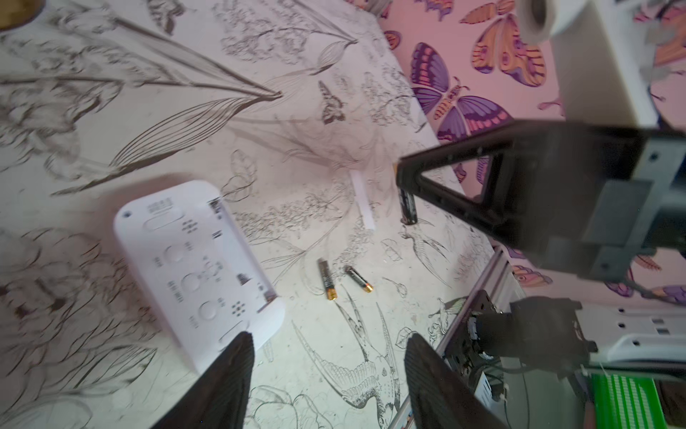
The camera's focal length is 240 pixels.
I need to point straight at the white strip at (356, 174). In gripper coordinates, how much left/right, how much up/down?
It's 4.1 cm to the right and 4.3 cm down.

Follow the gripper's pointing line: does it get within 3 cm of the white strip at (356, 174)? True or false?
False.

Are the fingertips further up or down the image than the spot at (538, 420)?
The fingertips are further up in the image.

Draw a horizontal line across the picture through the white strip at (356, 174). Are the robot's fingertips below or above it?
The robot's fingertips appear below the white strip at (356, 174) in the picture.

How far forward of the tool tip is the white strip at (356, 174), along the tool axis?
The white strip at (356, 174): 32.0 cm.

